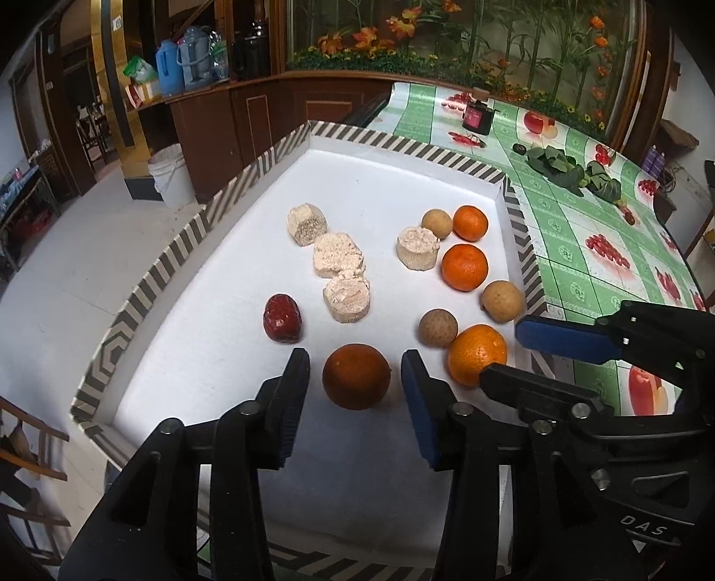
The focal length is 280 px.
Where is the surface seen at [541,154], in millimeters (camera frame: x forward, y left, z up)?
(360, -334, 245)

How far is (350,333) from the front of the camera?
157mm

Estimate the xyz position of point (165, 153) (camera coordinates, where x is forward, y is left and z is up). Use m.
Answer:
(1.327, 1.245, 0.913)

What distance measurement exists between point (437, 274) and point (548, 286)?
0.366 feet

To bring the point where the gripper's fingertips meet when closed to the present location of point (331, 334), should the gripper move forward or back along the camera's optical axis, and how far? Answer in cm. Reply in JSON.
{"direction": "forward", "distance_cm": 2.5}

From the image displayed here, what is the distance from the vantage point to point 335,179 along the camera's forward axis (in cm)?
25.2

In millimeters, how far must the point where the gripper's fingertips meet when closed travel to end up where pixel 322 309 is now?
46

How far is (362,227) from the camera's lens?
21.4cm

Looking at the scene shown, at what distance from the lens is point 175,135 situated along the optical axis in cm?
138.8

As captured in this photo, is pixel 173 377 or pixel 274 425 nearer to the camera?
pixel 274 425

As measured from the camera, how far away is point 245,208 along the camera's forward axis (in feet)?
0.673

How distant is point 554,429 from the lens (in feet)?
0.197

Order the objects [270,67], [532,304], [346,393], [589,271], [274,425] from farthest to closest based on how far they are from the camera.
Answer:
[270,67] → [589,271] → [532,304] → [346,393] → [274,425]

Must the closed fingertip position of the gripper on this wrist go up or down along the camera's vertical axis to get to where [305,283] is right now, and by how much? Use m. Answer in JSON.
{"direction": "up", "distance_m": 0.040}

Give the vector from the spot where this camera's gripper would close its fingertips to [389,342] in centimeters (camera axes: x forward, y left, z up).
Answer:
(2.6, -2.1, 0.6)

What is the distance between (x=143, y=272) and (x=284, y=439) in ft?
5.147

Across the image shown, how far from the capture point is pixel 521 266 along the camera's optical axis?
0.594 feet

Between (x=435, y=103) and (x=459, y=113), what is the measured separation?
0.060m

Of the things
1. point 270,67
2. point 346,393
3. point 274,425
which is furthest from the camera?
point 270,67

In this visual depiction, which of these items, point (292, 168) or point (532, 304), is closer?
point (532, 304)

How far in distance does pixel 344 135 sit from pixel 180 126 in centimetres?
144.1

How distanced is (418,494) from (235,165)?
61.66 inches

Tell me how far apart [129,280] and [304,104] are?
130.2cm

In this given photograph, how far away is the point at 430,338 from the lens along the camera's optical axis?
0.478 feet

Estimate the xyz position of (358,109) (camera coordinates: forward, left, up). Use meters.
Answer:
(0.462, -0.009, 0.364)

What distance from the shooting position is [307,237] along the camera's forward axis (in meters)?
0.191

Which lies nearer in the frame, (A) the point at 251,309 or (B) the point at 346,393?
(B) the point at 346,393
